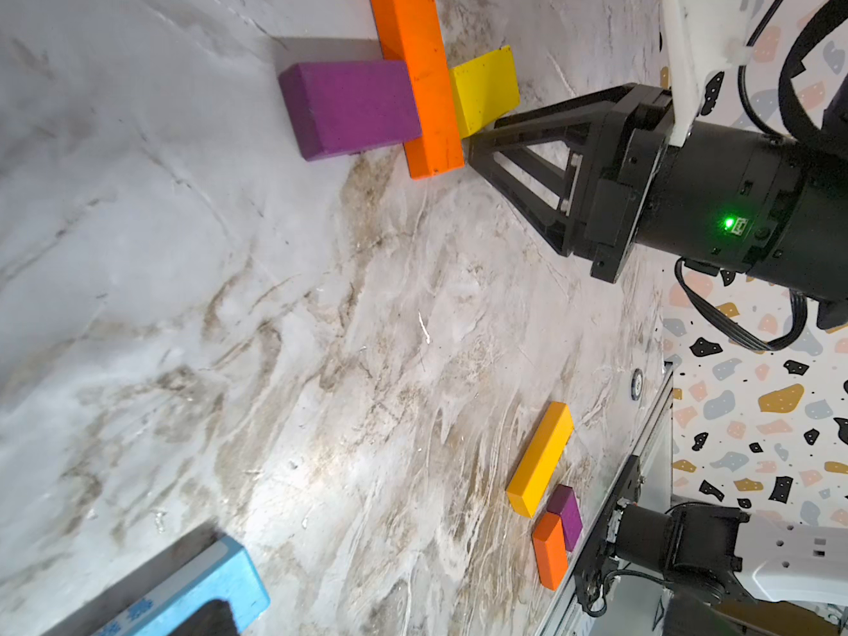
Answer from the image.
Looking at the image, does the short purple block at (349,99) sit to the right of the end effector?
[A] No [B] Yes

[A] No

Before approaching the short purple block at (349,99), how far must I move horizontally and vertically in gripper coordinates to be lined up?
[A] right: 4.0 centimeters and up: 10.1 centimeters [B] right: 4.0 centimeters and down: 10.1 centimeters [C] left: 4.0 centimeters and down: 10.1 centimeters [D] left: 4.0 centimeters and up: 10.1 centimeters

[D] left: 4.0 centimeters and up: 10.1 centimeters

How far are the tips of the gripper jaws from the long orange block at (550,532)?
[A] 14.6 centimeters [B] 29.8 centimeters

[B] 29.8 centimeters

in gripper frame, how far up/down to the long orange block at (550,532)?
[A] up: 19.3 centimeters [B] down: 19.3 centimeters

[B] down: 19.3 centimeters

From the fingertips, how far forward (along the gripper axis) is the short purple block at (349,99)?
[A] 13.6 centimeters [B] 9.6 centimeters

[A] 13.6 centimeters

